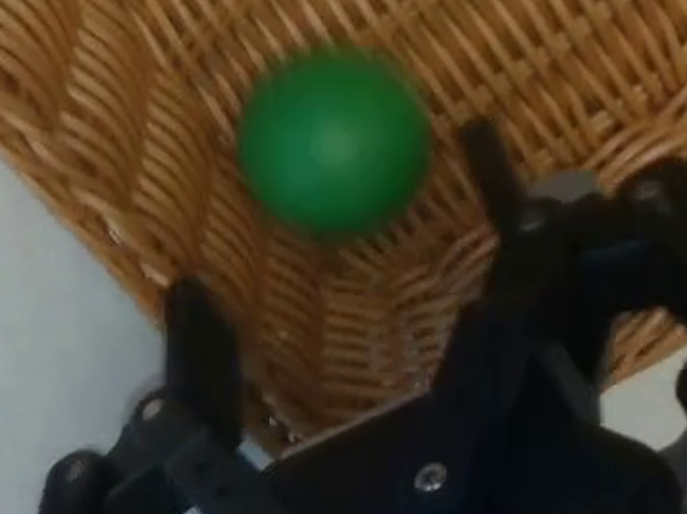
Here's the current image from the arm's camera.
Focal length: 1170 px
Query: What's the camera's distance to the woven basket?
[a] 26.5 cm
[b] 45.4 cm
Result: [a]
Query: For the log: distance between the woven basket @ [104, 49] and the green ball @ [335, 135]?
[a] 10.7 cm
[b] 2.9 cm
[c] 5.6 cm
Result: [c]
Query: how wide the green ball is?
[a] 2.5 cm
[b] 7.6 cm
[c] 4.4 cm
[d] 1.4 cm
Result: [c]
